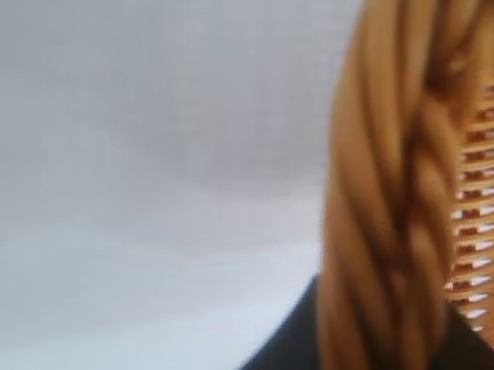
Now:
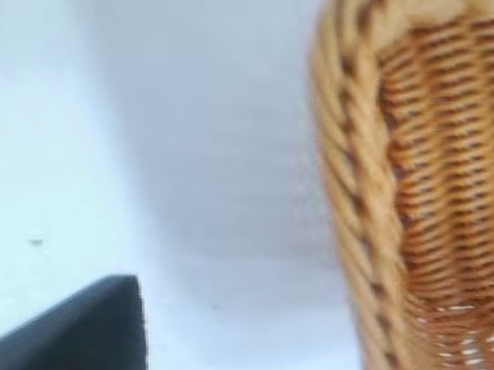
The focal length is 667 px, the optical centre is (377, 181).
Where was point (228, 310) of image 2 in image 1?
[87, 229]
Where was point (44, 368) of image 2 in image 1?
on the gripper
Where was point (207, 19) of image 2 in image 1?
out of view
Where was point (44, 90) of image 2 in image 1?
out of view
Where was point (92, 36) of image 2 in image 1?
out of view
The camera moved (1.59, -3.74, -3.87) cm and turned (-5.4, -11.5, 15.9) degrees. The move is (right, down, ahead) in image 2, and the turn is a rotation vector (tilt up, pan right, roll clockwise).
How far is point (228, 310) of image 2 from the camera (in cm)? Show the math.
In image 1: (87, 229)
Lens distortion: small
With the camera's turn undone = (87, 229) rotated by (5.4, 11.5, -15.9) degrees = (249, 220)
Disparity in y = 220 - 310 = -90 px
Pixels from centre = 220 - 181 = 39 px
Depth = (focal length * move down - pixels from centre * move ahead) / disparity = (667 * (-3.74) - 39 * (-3.87)) / (-90) = (-2494.58 - (-150.93)) / (-90) = -2343.65 / (-90) = 26.0 cm
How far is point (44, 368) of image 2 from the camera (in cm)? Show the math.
In image 1: it moves with the camera, so can't triangulate
Depth ≈ 9.0 cm
